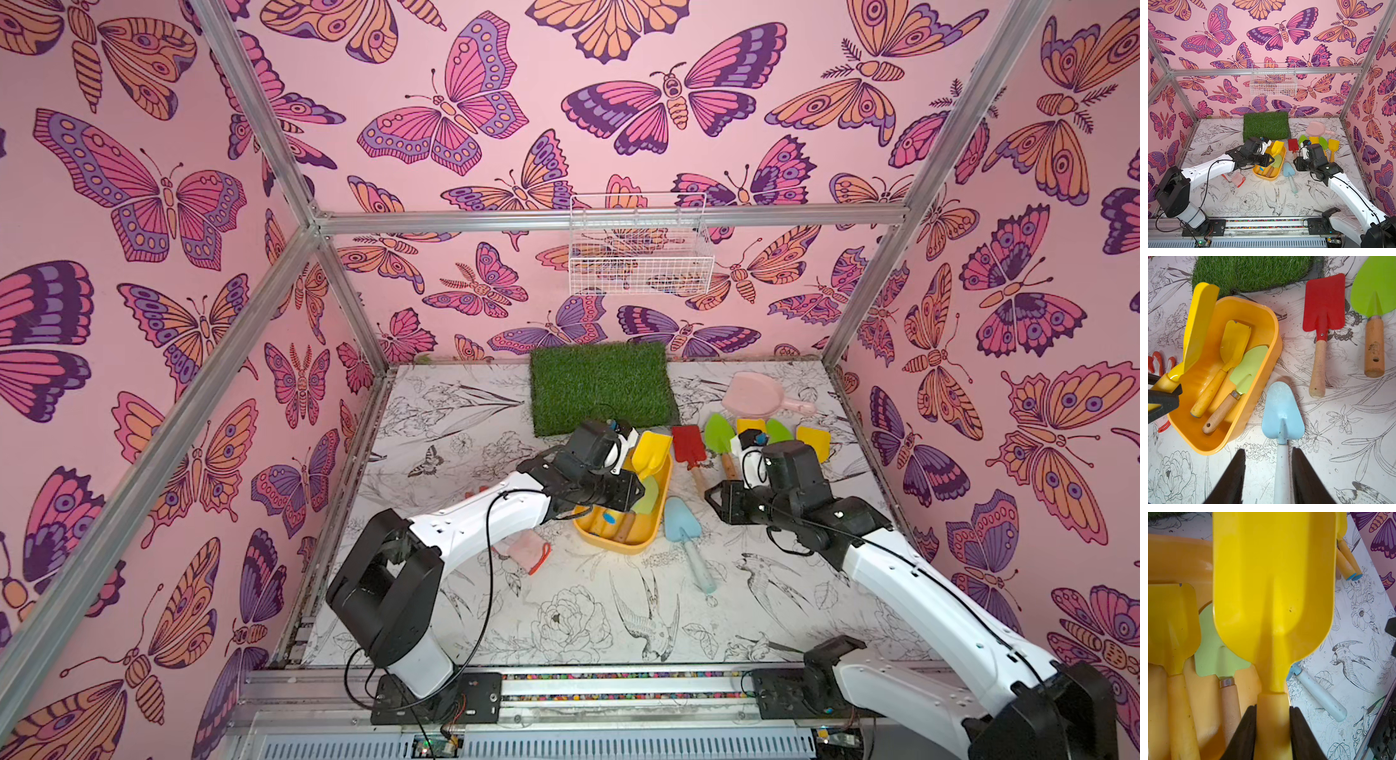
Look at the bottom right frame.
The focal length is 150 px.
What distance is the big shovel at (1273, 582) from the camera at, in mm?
91
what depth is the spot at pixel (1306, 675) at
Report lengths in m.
0.246
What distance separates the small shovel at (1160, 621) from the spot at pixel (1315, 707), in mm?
263
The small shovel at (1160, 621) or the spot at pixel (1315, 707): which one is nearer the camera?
small shovel at (1160, 621)
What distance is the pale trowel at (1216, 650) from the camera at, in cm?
19.6
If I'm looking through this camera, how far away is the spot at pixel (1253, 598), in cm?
9.1
